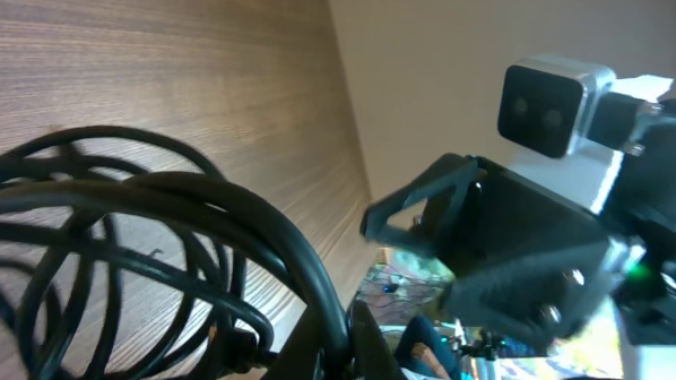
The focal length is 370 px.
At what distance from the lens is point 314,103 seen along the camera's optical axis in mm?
735

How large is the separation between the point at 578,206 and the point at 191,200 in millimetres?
183

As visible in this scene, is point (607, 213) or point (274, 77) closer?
point (607, 213)

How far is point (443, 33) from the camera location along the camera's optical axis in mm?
804

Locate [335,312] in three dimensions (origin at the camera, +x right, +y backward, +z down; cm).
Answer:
(-0.1, -7.5, 2.5)

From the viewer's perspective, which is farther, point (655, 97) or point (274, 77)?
point (274, 77)

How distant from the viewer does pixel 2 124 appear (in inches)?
10.54

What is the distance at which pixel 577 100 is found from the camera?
0.16m

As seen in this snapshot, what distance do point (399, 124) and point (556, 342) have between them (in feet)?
2.53

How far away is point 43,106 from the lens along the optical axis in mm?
293

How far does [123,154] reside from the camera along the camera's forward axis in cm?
35.2

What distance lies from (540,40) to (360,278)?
2.110 ft

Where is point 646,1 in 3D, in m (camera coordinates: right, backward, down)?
(0.569, -0.665, -0.348)

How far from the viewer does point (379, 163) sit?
0.96 meters

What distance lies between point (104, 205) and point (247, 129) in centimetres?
46.6

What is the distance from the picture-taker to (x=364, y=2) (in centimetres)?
84.7

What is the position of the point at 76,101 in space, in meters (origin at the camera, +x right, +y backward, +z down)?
(-0.228, -0.316, -0.077)

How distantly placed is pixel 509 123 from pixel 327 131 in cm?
60.2

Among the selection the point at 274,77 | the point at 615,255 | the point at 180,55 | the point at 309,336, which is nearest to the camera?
the point at 309,336

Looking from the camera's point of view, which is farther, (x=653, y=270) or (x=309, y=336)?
(x=653, y=270)

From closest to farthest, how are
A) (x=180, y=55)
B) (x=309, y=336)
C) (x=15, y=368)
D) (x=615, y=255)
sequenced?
(x=309, y=336) → (x=615, y=255) → (x=15, y=368) → (x=180, y=55)

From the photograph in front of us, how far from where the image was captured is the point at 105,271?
324 mm

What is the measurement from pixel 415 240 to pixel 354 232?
0.65 meters
